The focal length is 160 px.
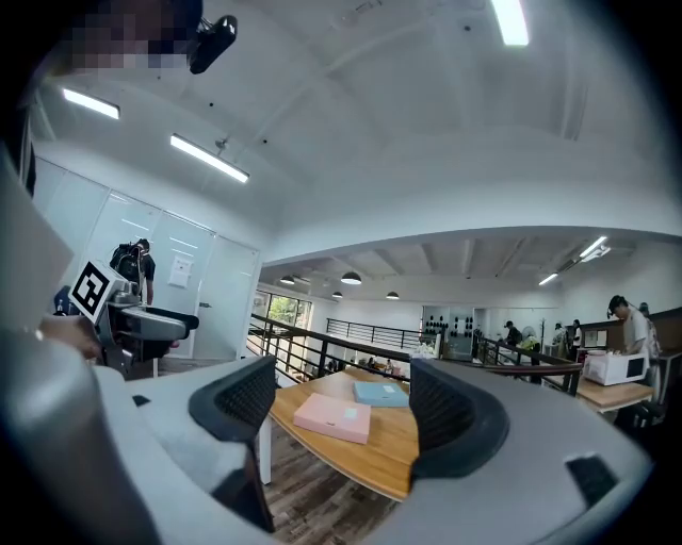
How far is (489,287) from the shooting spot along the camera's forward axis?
16.320 feet

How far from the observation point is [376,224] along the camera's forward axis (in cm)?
182.1

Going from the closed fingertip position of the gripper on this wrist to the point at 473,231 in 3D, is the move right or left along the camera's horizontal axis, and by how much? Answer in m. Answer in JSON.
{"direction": "right", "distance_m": 1.208}

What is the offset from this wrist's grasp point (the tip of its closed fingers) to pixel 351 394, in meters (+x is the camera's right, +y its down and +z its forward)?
(0.075, 0.701, 0.815)

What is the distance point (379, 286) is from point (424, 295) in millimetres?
2153

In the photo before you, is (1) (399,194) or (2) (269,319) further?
(2) (269,319)

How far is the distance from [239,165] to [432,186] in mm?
3183

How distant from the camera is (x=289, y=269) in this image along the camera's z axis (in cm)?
682.9

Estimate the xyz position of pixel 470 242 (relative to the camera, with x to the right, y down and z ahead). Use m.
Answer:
(3.370, -0.968, 3.462)

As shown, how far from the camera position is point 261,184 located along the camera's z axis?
2.823 m

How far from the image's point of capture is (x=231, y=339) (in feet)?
9.038

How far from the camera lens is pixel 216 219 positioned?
8.315 feet

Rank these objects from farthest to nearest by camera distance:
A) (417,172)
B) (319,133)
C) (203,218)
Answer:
(203,218), (319,133), (417,172)

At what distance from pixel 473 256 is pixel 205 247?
687.7 cm

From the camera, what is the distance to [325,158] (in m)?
2.323

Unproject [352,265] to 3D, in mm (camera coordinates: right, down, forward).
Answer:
(469, -558, 6508)

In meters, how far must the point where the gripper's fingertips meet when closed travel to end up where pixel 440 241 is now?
1.763

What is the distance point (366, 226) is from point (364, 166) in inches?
46.14

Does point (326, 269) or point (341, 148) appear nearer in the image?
point (341, 148)

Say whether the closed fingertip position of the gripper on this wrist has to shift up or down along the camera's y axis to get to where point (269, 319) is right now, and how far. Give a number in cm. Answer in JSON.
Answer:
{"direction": "down", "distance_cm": 70.3}

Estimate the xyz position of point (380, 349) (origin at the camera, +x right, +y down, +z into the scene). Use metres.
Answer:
(0.396, 0.693, 1.486)

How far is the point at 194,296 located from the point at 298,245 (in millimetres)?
2085

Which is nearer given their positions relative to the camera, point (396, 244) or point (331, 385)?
point (331, 385)

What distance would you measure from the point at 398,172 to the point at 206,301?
371.1 cm

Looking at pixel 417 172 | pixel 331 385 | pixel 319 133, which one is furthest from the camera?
pixel 319 133

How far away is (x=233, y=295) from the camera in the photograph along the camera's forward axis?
2842 millimetres

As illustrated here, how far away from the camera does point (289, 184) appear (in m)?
2.829
